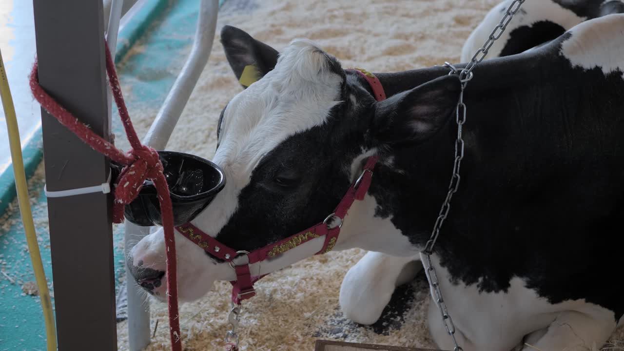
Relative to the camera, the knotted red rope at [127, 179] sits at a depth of 1.3 meters.
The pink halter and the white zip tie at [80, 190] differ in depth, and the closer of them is the white zip tie.
